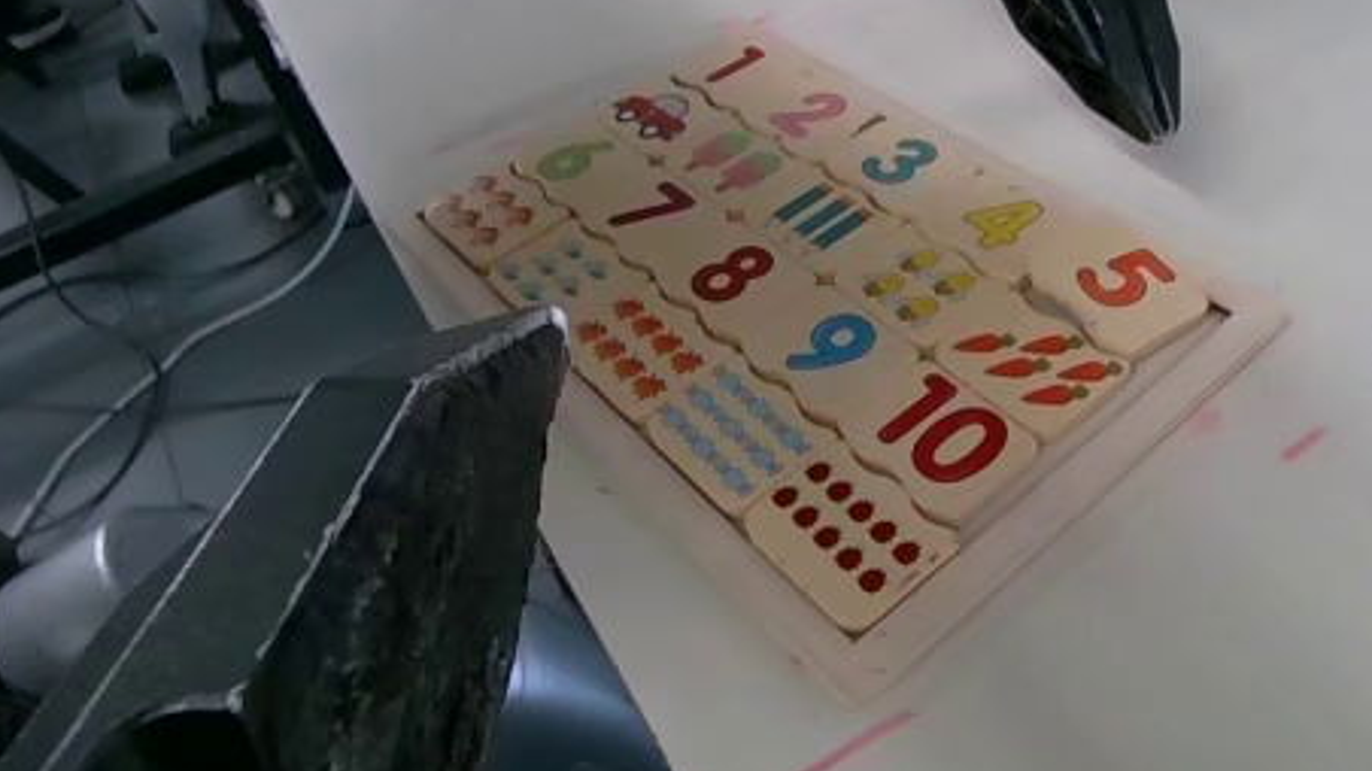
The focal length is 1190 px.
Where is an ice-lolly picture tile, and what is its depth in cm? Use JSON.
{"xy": [839, 526], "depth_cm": 23.3}
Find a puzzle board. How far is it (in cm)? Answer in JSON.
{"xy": [872, 353], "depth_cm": 26.5}
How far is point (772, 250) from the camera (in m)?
0.294
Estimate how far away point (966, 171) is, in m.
0.309
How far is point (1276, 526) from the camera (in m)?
0.224
